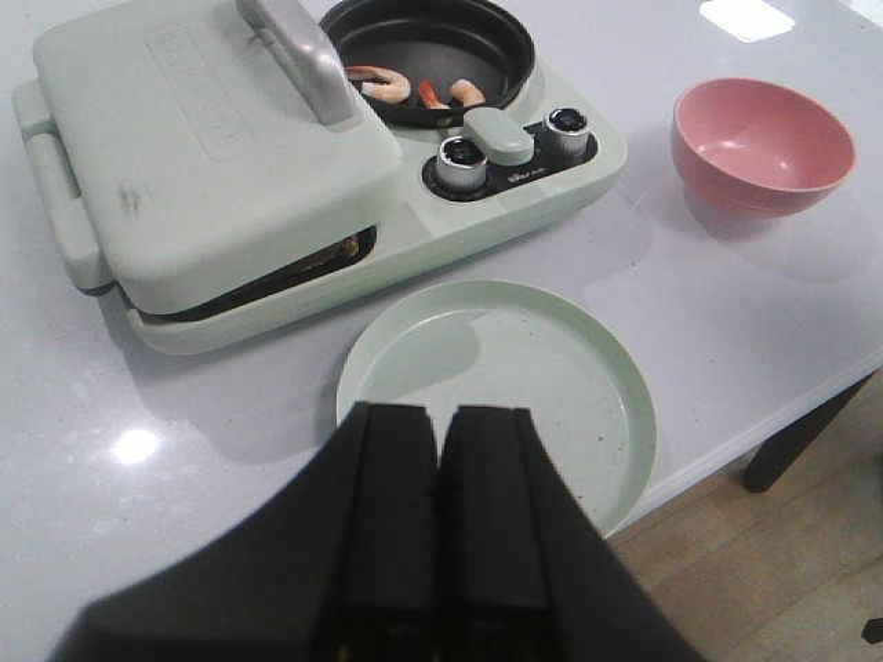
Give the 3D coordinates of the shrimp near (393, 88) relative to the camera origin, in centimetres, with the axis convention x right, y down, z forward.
(-3.6, -15.7, 50.4)
